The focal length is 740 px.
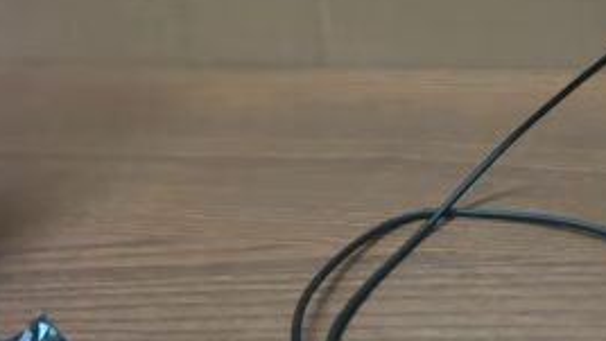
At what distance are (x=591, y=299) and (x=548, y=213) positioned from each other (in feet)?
0.254

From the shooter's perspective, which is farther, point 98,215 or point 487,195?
point 98,215

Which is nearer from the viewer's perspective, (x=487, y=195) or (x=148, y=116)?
(x=487, y=195)

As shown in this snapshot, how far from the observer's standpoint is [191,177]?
20.11 inches

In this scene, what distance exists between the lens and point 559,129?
506 mm

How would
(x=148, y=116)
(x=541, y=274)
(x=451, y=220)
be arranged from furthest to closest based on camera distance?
(x=148, y=116) > (x=451, y=220) > (x=541, y=274)

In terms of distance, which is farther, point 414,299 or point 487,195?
point 487,195

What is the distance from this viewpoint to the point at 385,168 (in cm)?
49.0

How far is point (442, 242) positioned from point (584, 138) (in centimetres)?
15.2

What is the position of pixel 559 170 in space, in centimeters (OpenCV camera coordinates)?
(16.6, 0.1, 45.9)

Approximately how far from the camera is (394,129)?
53.6 centimetres

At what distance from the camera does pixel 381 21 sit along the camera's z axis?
0.621 m

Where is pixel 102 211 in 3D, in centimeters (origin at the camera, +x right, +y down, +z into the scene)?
(-11.9, 2.3, 48.8)

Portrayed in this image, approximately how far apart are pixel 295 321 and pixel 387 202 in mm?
118

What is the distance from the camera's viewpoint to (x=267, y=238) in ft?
1.444

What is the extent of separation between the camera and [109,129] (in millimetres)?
586

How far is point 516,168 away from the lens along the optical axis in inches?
18.46

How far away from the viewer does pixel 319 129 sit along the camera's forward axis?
1.805ft

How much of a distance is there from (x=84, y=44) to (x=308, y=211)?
0.356m

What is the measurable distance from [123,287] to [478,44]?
34.7 cm

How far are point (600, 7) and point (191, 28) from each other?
14.09 inches

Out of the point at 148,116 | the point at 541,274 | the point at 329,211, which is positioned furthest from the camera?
the point at 148,116

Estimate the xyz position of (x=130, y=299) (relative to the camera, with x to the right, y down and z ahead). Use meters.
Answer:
(-0.086, 0.065, 0.412)
